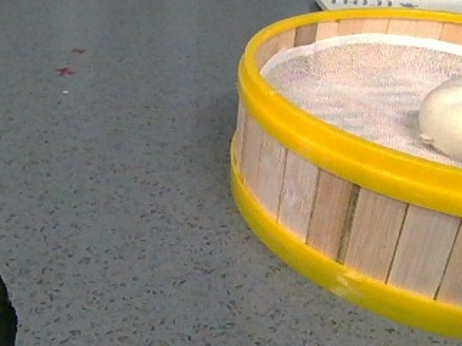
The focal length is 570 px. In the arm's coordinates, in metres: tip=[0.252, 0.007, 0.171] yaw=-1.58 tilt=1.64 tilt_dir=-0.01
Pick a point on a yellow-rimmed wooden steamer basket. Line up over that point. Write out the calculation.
Yellow-rimmed wooden steamer basket: at (409, 236)
Where the gripper would land: below the picture
Gap right in the picture ≈ 0.066 m
Gap up in the picture ≈ 0.091 m
Picture right, in the arm's axes = (cos(yaw), sin(yaw)) = (cos(-1.58), sin(-1.58)) = (-0.009, -1.000)
Picture up, in the arm's axes = (-sin(yaw), cos(yaw)) = (1.000, -0.009)
Move = gap right · picture right + gap up · picture up = 0.066 · (-0.009, -1.000) + 0.091 · (1.000, -0.009) = (0.090, -0.067) m
Goal = tip + move = (0.252, 0.007) + (0.090, -0.067) = (0.342, -0.060) m
Length of the move = √(0.090² + (-0.067)²) = 0.112 m
Already lined up (within 0.02 m)? 0.112 ≥ 0.02, so no
